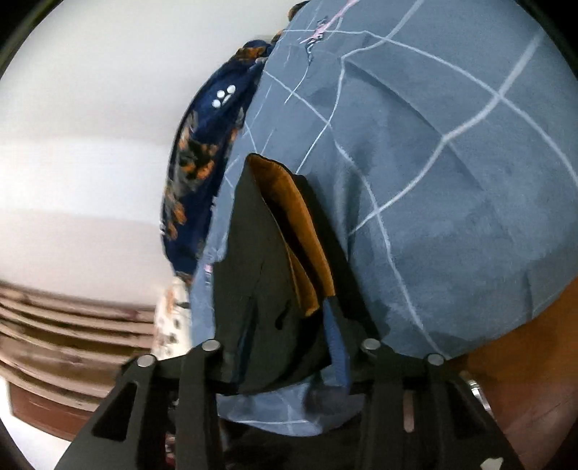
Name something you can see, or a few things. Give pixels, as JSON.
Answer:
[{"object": "pants", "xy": [260, 260]}]

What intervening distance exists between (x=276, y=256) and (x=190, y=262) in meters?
0.64

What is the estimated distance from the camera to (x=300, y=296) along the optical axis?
133 millimetres

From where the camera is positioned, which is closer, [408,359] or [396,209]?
[408,359]

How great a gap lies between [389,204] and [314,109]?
0.14 m

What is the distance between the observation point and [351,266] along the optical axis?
0.14 metres

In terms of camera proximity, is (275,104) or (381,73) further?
(275,104)

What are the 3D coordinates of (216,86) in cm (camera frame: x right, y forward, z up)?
(-17.7, 42.9, 39.6)

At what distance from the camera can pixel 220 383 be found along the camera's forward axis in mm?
66

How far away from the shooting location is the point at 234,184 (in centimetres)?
41.9

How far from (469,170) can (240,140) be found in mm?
444

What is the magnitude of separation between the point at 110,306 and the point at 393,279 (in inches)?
61.62

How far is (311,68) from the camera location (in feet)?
0.67

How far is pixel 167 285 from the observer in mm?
1069

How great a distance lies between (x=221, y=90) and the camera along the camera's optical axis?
1.386 feet

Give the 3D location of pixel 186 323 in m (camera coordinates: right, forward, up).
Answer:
(-0.439, 0.848, -0.334)

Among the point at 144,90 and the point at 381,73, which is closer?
the point at 381,73

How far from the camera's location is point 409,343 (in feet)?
0.31
